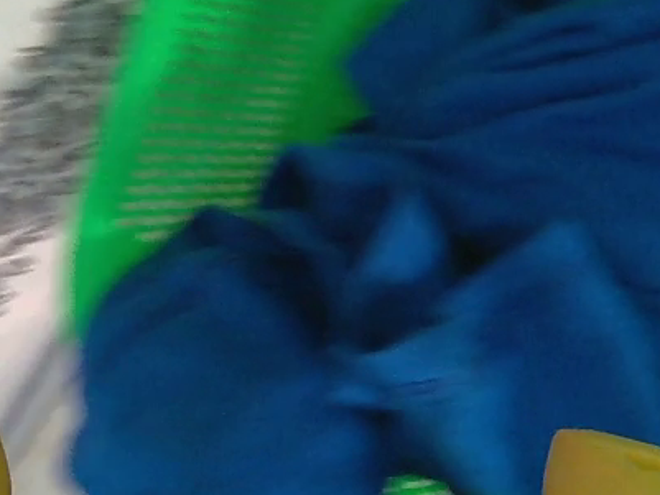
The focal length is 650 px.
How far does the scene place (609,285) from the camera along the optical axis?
172 millimetres

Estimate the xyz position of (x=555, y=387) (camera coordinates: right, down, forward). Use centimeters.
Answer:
(5.8, 3.6, 17.3)

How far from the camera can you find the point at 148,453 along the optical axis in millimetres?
194

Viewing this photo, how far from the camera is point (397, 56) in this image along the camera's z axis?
0.26 m

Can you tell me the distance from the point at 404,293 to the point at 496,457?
0.05 metres

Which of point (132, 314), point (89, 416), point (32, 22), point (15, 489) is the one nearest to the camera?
point (89, 416)

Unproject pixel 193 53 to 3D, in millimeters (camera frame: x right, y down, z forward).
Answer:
(-60, -86, 279)

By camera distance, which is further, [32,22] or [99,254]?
[32,22]

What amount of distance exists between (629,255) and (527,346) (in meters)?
0.04

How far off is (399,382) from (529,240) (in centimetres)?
5.2

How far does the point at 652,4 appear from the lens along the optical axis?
0.603ft

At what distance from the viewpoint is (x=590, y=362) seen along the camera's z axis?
170 mm

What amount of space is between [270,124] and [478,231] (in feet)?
0.51

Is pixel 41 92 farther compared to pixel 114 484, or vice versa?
pixel 41 92

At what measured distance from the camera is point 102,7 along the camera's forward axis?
31.4 centimetres

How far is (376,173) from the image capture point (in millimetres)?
217

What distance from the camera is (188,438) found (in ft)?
0.63

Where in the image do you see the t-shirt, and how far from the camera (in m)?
(488, 245), 0.189 m
